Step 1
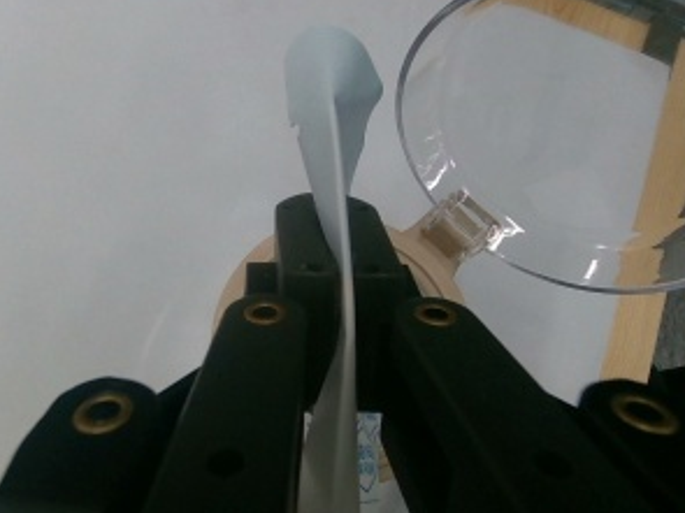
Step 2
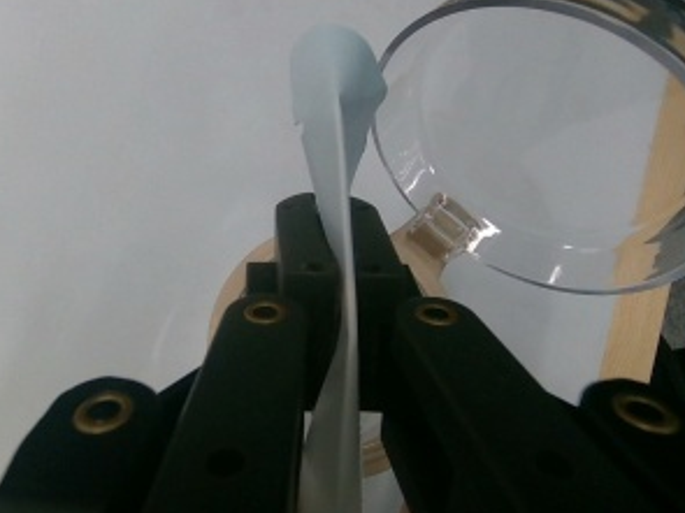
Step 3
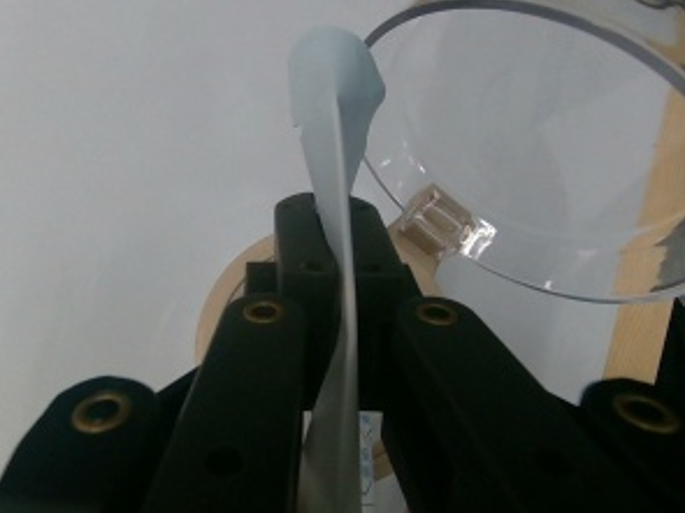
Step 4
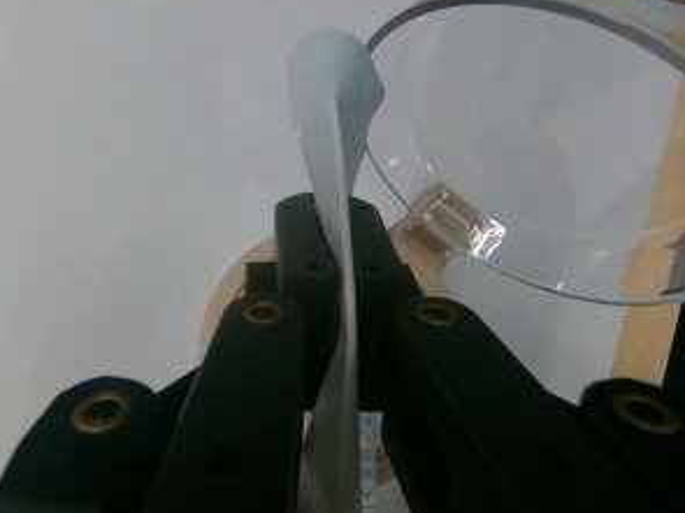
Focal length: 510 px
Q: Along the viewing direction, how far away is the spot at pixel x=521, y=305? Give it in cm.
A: 25
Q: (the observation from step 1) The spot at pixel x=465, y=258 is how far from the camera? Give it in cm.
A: 16
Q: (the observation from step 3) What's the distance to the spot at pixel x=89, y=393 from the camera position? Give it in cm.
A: 6
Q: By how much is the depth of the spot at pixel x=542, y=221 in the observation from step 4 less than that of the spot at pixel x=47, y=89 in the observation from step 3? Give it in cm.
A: 11
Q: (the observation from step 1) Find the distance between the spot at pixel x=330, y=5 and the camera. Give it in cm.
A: 29
